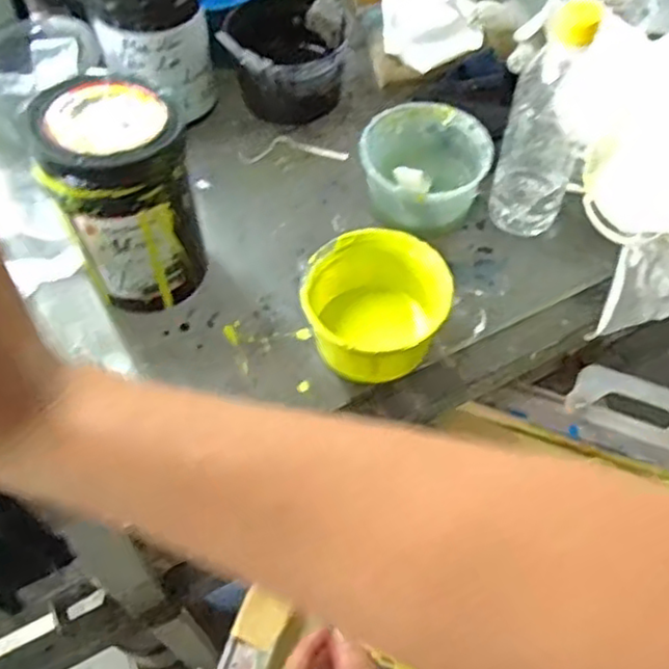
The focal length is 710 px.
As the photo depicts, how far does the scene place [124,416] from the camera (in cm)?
23.6

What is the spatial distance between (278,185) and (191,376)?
23.6cm

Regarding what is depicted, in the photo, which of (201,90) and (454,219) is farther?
(201,90)

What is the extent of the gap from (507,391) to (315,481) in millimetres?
512

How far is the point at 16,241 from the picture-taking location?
65.1 cm

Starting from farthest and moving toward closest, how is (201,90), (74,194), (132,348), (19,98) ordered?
(201,90)
(19,98)
(132,348)
(74,194)

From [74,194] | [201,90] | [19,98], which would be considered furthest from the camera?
[201,90]

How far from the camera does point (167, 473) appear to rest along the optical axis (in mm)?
231

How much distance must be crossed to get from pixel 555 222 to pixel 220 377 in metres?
0.34

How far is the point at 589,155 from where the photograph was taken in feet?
2.30

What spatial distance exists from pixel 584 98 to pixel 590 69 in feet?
0.13

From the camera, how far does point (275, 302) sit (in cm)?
63.0

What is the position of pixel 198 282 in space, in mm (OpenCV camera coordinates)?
(-119, -46, 625)

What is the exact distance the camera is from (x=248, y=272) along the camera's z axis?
648 mm

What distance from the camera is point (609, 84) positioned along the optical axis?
725mm

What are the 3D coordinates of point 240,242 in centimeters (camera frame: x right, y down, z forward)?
(-8.7, -8.6, 66.5)

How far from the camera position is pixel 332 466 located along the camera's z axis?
0.21 m

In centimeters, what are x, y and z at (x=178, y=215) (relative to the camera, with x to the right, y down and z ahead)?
(-12.1, -9.2, 55.2)

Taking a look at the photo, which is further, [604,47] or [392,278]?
[604,47]

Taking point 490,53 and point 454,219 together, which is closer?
point 454,219

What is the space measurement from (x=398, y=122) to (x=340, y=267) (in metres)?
0.19

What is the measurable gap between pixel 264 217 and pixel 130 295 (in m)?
0.17

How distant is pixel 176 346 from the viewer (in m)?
0.60
